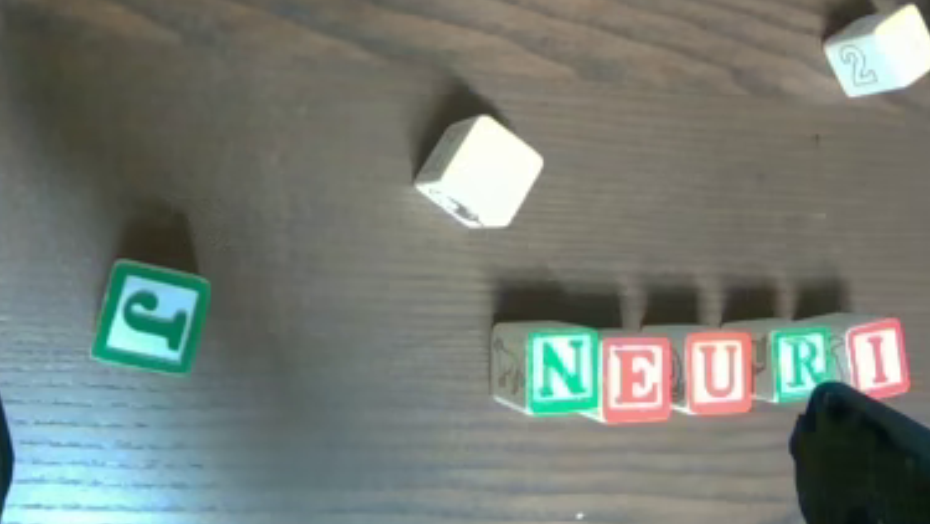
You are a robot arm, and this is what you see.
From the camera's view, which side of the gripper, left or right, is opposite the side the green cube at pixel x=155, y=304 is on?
right
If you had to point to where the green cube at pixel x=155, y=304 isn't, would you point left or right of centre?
right
